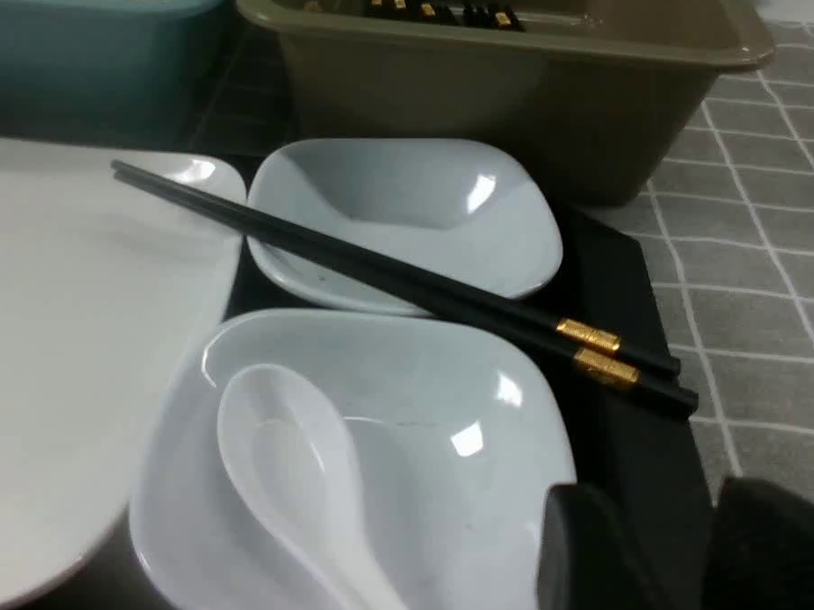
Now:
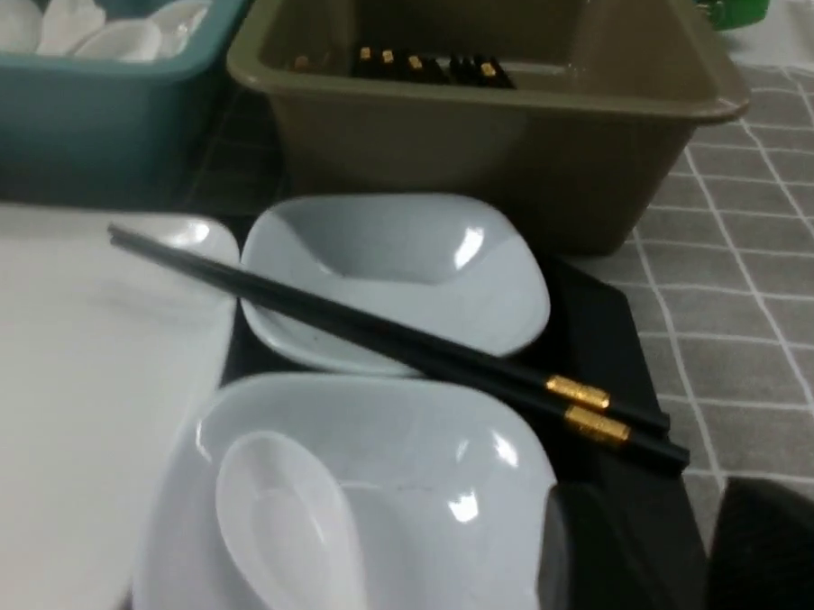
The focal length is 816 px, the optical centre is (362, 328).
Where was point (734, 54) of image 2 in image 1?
[758, 8]
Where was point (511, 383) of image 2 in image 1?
[521, 325]
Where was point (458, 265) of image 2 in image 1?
[469, 210]
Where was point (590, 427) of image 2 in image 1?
[599, 369]
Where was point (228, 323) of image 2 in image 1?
[234, 259]
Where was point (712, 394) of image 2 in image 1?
[721, 345]
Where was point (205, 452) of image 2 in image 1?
[210, 379]
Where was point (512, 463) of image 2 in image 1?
[518, 403]
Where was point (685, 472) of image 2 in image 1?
[692, 418]
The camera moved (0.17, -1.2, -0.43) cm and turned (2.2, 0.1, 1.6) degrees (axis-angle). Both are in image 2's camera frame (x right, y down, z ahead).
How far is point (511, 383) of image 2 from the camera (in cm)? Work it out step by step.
Same point in image 1: (521, 325)
Lens distortion: small
Corrected for the turn = (521, 325) rotated by (-2.2, -0.1, -1.6) degrees = (520, 352)
Disparity in y = 352 - 383 = -31 px
Pixels from centre = 352 - 328 = 24 px
Depth = (focal length · move down - pixels from centre · move ahead) / disparity = (816 · (-1.2) - 24 · (-0.43)) / (-31) = (-979.2 - (-10.32)) / (-31) = -968.88 / (-31) = 31.3 cm
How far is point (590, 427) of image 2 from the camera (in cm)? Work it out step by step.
Same point in image 1: (599, 369)
Lens distortion: small
Corrected for the turn = (599, 369) rotated by (-2.2, -0.1, -1.6) degrees = (600, 394)
Disparity in y = 394 - 427 = -33 px
Pixels from centre = 394 - 328 = 66 px
Depth = (focal length · move down - pixels from centre · move ahead) / disparity = (816 · (-1.2) - 66 · (-0.43)) / (-33) = (-979.2 - (-28.38)) / (-33) = -950.82 / (-33) = 28.8 cm
